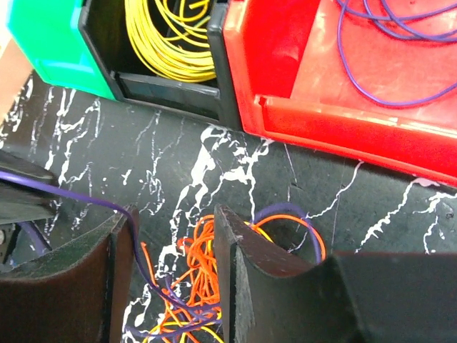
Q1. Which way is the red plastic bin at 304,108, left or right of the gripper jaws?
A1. Right

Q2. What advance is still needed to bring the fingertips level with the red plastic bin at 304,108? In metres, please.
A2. 0.039 metres

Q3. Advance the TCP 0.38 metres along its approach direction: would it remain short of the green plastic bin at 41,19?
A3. No

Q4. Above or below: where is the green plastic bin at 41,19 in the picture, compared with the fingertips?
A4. Above

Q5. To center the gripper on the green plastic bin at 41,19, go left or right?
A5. Left

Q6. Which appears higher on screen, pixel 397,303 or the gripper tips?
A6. The gripper tips

